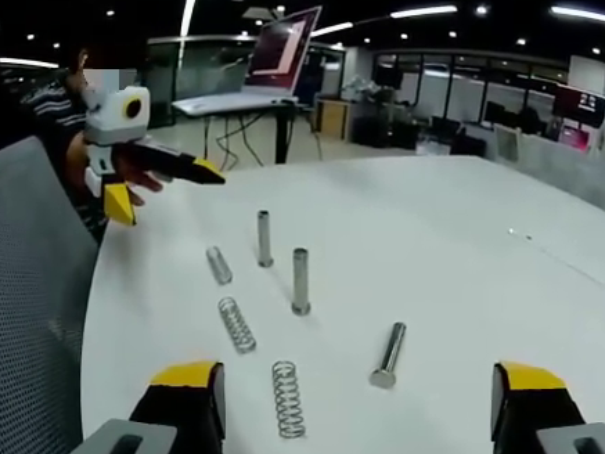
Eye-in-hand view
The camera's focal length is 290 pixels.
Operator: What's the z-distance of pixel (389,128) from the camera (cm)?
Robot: 456.2cm
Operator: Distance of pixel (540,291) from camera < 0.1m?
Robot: no
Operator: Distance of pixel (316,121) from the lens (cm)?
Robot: 490.7cm
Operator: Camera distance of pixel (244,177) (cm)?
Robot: 59.9cm
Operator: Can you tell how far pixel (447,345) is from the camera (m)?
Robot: 0.201m
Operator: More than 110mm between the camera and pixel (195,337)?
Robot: yes
